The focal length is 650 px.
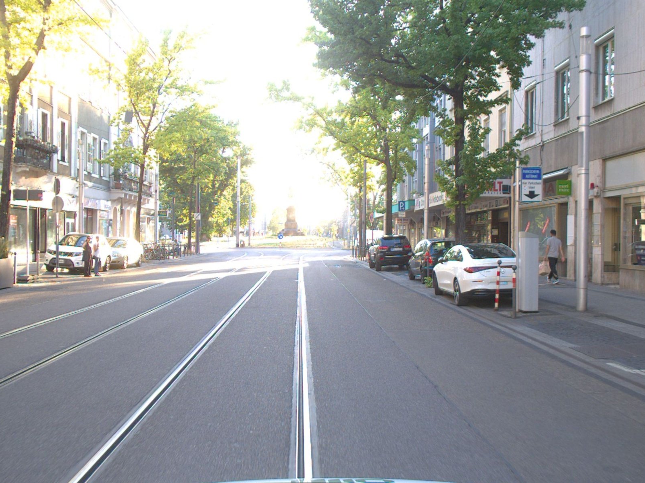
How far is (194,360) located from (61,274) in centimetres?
1932

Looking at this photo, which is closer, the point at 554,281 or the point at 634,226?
the point at 554,281

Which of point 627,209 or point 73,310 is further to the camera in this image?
point 627,209

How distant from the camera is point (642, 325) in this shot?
1205 centimetres

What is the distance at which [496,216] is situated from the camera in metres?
32.0

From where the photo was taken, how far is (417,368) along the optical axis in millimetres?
7960

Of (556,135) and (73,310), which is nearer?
(73,310)

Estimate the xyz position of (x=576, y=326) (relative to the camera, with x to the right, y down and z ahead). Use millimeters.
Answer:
(4663, 1495, 12080)

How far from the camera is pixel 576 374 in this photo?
7952mm

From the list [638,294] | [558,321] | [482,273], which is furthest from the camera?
[638,294]

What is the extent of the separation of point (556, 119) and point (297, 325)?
16.8 m

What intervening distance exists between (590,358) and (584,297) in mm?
8222

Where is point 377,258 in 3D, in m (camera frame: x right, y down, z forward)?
(2.84, 0.83, 33.83)

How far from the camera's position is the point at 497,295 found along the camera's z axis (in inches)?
582

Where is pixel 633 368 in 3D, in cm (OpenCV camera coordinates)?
(400, 156, 848)

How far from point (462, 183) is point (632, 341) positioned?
10326 mm

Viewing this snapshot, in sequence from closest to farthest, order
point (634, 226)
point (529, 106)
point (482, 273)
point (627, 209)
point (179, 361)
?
point (179, 361) → point (482, 273) → point (627, 209) → point (634, 226) → point (529, 106)

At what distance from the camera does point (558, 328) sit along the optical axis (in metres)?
12.0

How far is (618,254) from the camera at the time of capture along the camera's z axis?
2154 centimetres

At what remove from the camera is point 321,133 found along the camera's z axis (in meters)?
38.2

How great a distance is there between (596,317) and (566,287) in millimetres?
6886

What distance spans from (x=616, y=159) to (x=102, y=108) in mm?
34568

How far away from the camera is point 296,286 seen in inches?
817
